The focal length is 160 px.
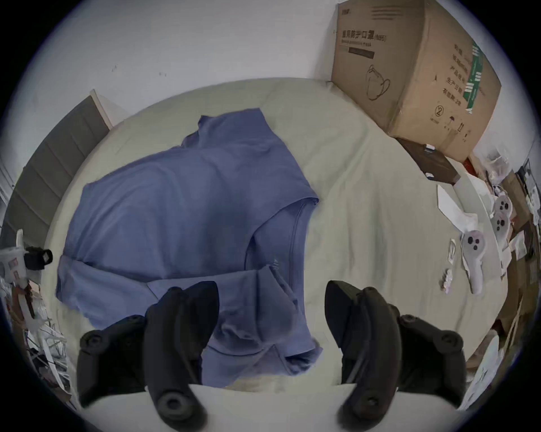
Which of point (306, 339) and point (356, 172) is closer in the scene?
point (306, 339)

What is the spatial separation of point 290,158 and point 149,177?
10.74 inches

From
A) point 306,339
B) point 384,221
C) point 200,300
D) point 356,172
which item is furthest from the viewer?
point 356,172

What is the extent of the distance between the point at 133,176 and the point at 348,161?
45.0cm

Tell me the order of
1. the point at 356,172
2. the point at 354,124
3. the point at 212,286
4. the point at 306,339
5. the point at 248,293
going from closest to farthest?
the point at 212,286
the point at 306,339
the point at 248,293
the point at 356,172
the point at 354,124

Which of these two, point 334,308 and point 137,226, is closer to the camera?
point 334,308

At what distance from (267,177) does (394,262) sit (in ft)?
0.718

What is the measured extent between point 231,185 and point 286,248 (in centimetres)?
12.3

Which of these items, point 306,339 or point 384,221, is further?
point 384,221

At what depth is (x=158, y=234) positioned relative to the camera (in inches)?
7.60

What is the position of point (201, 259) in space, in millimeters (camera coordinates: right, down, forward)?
(-85, 53, 180)

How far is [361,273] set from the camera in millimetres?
165

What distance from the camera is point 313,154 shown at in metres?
0.268

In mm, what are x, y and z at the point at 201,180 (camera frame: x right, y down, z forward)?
(-109, -57, 233)

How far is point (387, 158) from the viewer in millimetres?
269

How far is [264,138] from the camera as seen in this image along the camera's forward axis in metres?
0.282

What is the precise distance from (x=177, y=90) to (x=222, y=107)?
58.4cm

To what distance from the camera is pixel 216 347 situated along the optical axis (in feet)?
0.467

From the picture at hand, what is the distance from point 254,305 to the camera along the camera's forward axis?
0.165 meters

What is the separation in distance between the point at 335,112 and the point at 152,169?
0.483m

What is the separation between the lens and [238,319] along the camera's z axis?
0.158m

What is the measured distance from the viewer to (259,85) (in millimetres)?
530

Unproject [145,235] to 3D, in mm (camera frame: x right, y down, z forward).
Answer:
(-188, 29, 192)
